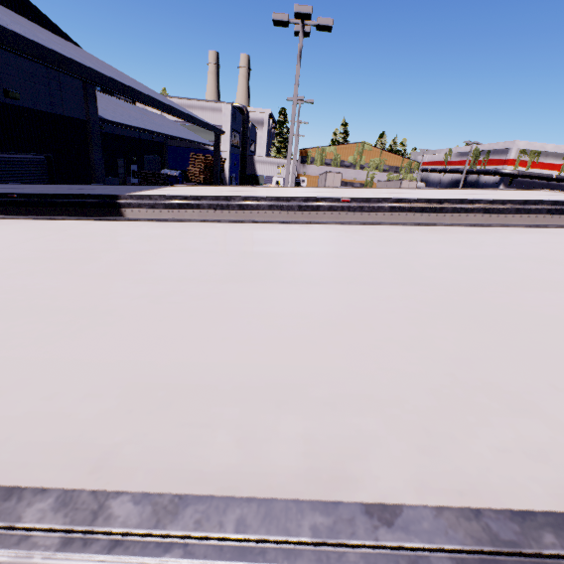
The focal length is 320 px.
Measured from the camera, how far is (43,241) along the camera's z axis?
7.18ft

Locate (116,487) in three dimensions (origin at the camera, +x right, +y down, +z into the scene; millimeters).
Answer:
(-275, 341, 526)

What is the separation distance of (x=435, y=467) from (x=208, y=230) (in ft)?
7.67

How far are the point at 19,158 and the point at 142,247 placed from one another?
13.4 meters

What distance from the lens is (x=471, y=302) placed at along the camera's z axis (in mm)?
1260

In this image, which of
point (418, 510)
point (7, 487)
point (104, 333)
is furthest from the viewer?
point (104, 333)

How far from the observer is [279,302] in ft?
4.09

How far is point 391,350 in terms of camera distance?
0.93 meters

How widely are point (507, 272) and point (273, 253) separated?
1257 mm

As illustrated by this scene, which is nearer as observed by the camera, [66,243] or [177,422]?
[177,422]

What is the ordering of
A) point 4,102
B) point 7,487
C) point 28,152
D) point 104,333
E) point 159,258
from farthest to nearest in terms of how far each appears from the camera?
point 28,152, point 4,102, point 159,258, point 104,333, point 7,487

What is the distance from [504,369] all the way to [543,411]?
15 cm

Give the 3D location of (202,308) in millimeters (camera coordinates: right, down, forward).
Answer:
(-300, 98, 1190)

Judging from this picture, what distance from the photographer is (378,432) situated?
64cm

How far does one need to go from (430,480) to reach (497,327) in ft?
2.40

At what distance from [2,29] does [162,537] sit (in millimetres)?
5510

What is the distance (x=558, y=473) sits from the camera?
1.81 feet

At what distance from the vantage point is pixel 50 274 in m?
1.54

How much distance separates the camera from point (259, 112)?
75.8 m

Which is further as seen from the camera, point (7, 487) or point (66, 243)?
point (66, 243)

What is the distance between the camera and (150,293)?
52.2 inches

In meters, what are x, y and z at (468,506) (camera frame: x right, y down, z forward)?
(0.28, 0.34, 0.47)

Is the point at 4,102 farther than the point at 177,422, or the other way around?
the point at 4,102
